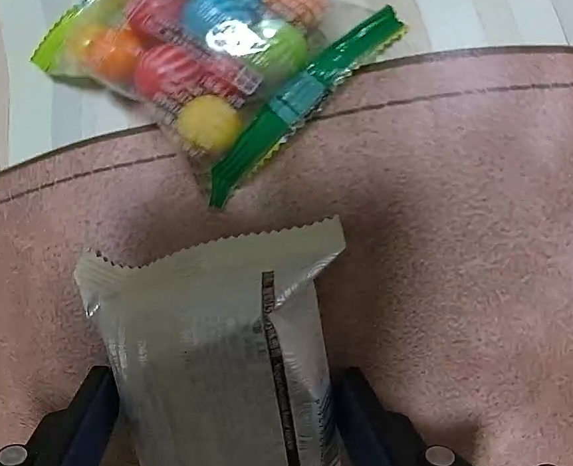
Point to a pinkish-brown cloth, then give the depth in centimeters. -> (527,249), 11 cm
Depth to point (170,187), please. A rough figure will do. Tell me briefly. -> 12 cm.
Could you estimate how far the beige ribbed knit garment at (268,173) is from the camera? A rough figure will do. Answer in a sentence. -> I can't tell, because I don't see any beige ribbed knit garment.
